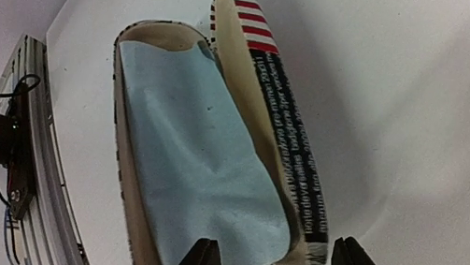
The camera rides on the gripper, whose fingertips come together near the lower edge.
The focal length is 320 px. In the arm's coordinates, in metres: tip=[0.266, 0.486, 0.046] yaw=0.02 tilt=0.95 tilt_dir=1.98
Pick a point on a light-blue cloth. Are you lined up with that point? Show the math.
Light-blue cloth: pixel (192, 154)
Spot straight below the gripper: (327, 241)
Error right in the image ≈ -0.055 m
Error up in the image ≈ 0.041 m
Image right, in the arm's axes = (cos(yaw), sin(yaw)) = (cos(0.02), sin(0.02)) = (1.000, 0.020)
Image up, in the arm's axes = (-sin(yaw), cos(yaw)) = (-0.020, 1.000)
Move = error right × image right + error up × image up = -0.055 × (1.000, 0.020) + 0.041 × (-0.020, 1.000) = (-0.056, 0.040) m
Target = tip + move = (0.266, 0.486) + (-0.056, 0.040) = (0.210, 0.526) m
Length of the move = √((-0.056)² + 0.040²) = 0.069 m
Lined up (within 0.02 m)? 0.069 ≥ 0.02, so no
